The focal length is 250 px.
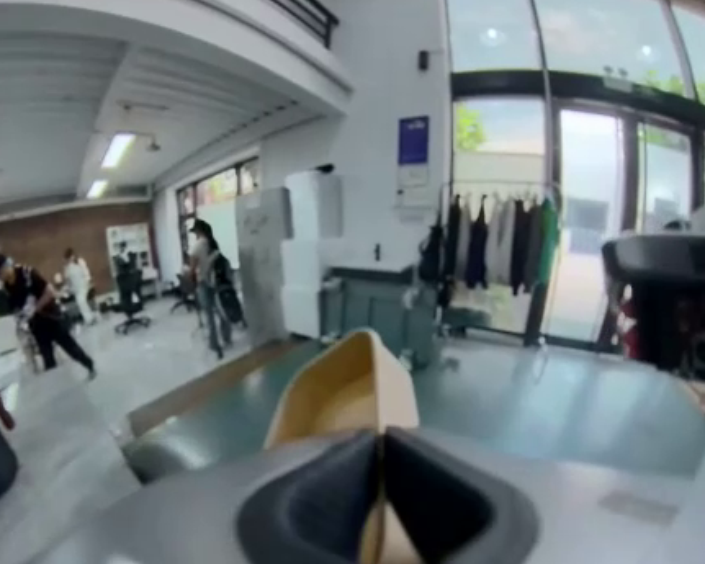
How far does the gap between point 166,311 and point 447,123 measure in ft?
17.827

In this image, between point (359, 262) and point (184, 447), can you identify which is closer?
point (184, 447)

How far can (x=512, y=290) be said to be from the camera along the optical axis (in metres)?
1.637

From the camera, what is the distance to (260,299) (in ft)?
9.450

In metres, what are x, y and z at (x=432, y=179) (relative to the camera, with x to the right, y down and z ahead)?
(0.700, -0.939, 2.073)

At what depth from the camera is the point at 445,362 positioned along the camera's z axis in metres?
1.904

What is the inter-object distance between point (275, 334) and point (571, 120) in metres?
3.842

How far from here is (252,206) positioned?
2.697 m

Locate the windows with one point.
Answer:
(589, 180)

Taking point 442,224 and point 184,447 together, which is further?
point 442,224

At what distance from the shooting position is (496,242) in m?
1.657

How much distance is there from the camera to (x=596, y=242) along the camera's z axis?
164.1cm

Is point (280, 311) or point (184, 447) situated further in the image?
point (280, 311)

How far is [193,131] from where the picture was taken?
9.527ft

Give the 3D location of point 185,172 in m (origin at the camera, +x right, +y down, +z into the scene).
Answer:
(-3.063, -2.045, 3.988)

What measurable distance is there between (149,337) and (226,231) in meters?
2.113

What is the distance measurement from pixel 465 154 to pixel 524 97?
2.739 ft

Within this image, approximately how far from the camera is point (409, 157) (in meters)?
2.143
